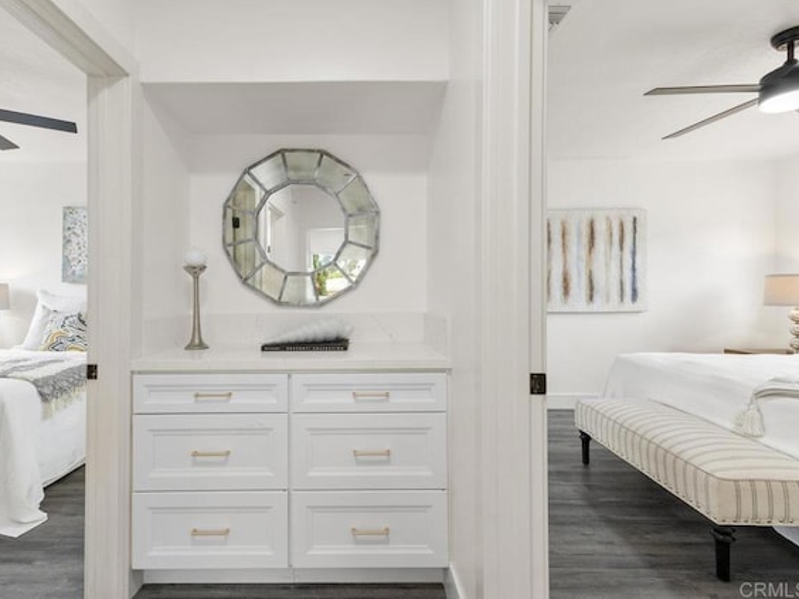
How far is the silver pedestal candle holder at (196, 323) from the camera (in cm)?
218.9
